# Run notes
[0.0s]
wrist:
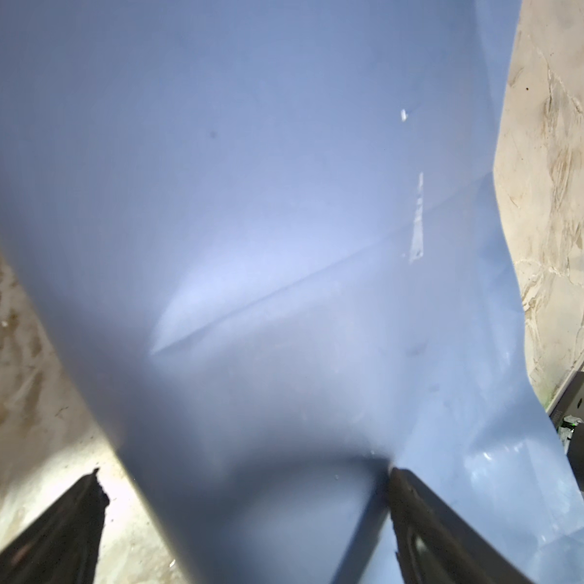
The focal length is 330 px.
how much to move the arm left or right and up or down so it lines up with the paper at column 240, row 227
left: 0.0 cm, up: 7.3 cm

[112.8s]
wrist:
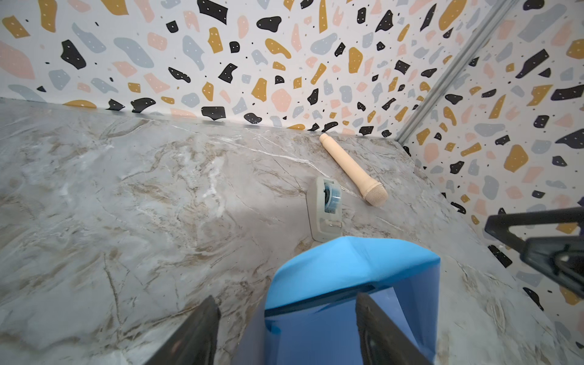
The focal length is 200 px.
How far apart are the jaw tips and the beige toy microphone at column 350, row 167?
44.7 cm

